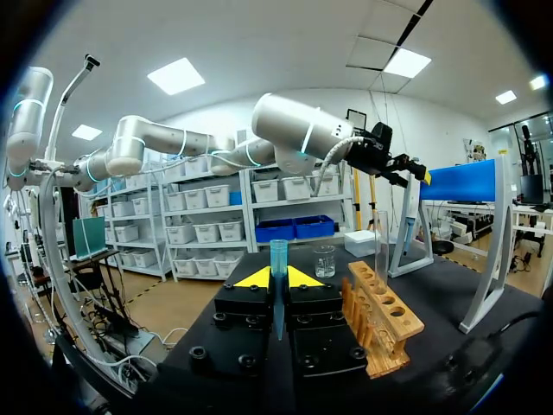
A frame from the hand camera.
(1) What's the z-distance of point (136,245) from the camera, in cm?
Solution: Around 210.7 centimeters.
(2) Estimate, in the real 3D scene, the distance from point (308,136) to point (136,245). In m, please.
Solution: It's about 2.985 meters.
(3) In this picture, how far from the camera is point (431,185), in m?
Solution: Approximately 0.296 meters.
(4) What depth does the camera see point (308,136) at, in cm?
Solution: Roughly 30.3 centimeters.
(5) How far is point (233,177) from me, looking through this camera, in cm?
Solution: It's roughly 239.7 centimeters from the lens.
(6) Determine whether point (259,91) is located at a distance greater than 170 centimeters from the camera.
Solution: yes
